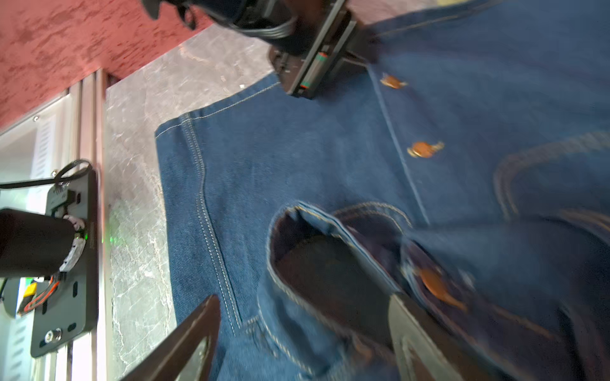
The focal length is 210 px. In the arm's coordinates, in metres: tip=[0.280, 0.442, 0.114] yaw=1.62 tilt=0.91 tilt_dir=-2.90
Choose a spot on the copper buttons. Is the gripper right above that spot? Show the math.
Copper buttons: at (424, 150)
Where the gripper would land: (328, 300)
Gap right in the picture: about 0.091 m
Gap up in the picture: about 0.113 m
Picture right, in the arm's axes = (cos(yaw), sin(yaw)) = (cos(1.62), sin(1.62)) = (-0.049, 0.999)
Picture up, in the arm's axes = (-sin(yaw), cos(yaw)) = (-0.999, -0.049)
Move = gap right * picture right + gap up * picture up = 0.091 * (-0.049, 0.999) + 0.113 * (-0.999, -0.049) = (-0.117, 0.085) m
Target = tip + move = (0.280, 0.442) + (-0.117, 0.085) = (0.163, 0.527) m
Distance to move = sqrt((-0.117)^2 + 0.085^2) = 0.145 m
Lined up (within 0.02 m)? 0.145 >= 0.02, so no
